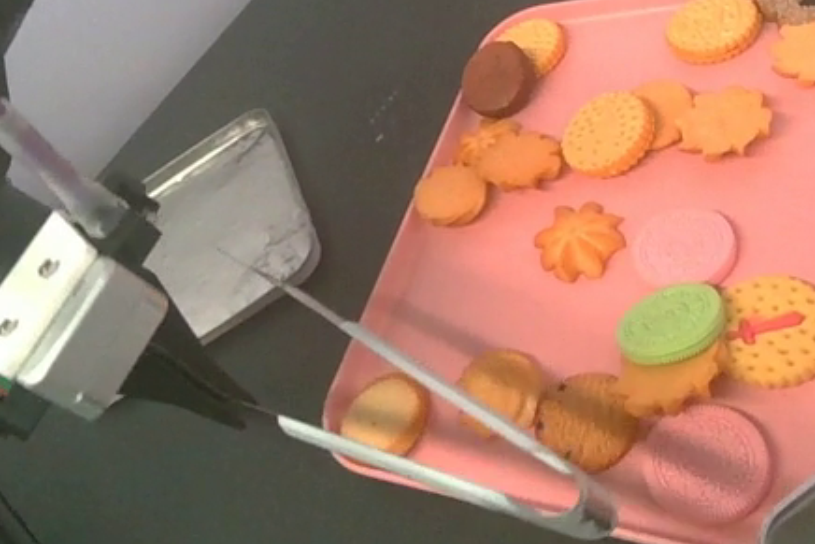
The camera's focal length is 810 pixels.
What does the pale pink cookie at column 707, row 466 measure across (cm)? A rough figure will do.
4 centimeters.
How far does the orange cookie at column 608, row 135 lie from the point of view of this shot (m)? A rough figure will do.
0.40 meters.
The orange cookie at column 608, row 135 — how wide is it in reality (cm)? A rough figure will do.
5 centimeters.
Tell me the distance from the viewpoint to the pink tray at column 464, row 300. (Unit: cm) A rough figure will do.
40 centimeters.
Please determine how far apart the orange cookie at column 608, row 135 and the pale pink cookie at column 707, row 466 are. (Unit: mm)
171 millimeters.
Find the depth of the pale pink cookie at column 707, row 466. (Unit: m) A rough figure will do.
0.29 meters.
